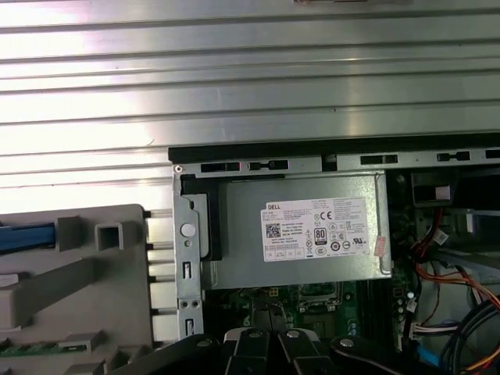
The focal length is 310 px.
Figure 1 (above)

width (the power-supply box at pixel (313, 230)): 8 cm
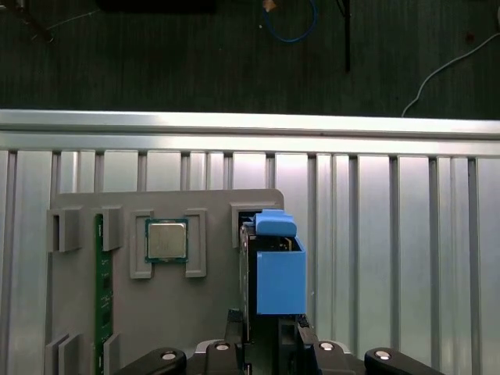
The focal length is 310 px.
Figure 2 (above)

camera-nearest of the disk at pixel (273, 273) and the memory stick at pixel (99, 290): the disk
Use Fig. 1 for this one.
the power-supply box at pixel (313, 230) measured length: 12 cm
